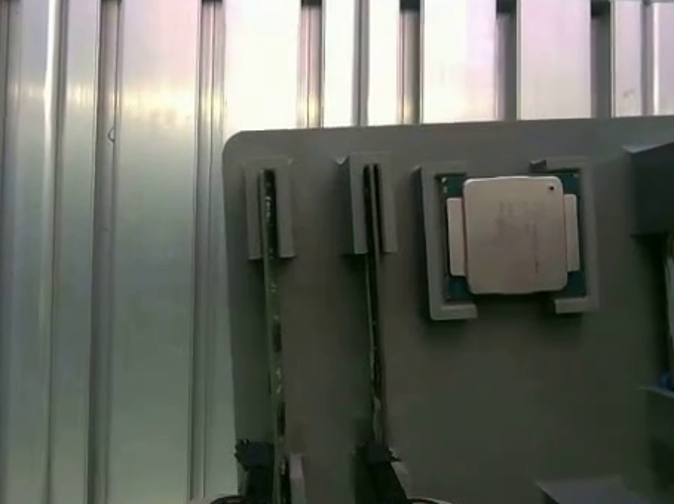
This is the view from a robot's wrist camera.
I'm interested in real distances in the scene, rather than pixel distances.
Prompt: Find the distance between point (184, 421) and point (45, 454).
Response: 5.5 centimetres

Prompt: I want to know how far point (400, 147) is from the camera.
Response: 22.7 centimetres

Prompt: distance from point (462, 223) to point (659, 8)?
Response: 13.0 centimetres

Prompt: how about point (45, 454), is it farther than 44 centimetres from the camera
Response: no

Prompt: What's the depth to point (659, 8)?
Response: 25.0 centimetres

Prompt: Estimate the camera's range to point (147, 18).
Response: 22.1 centimetres

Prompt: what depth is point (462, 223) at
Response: 21.8 centimetres

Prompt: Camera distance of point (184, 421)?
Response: 22.1 centimetres

